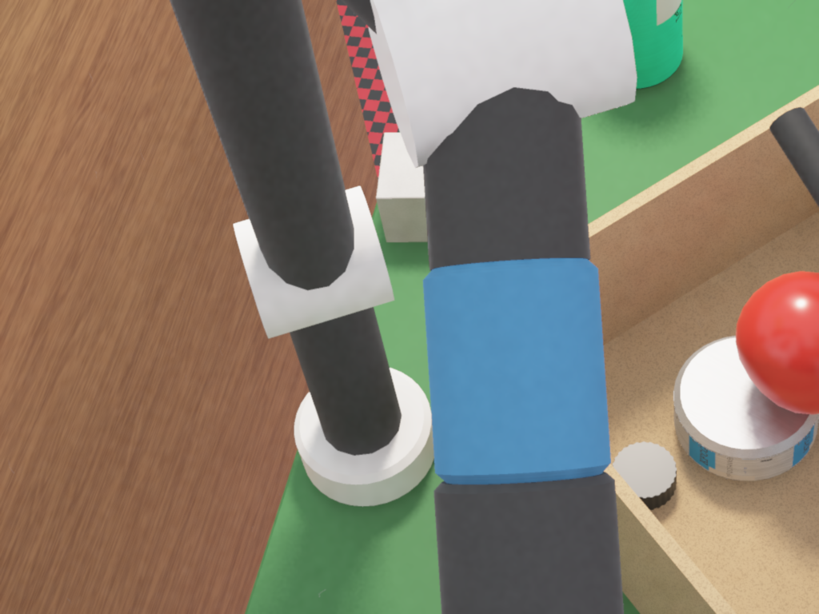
Operator: If I'm looking through this camera, how far away is the cap at (648, 472)? In centimeters, please.
Robot: 104.3 cm
Operator: Between the point at (397, 95) and the point at (727, 127), how much farther out is the latter? In centimeters, please.
Robot: 66.8 cm
Operator: I need to know: is the point at (439, 384) nearer the camera than the point at (397, 360) is? (Y/N)
Robot: Y
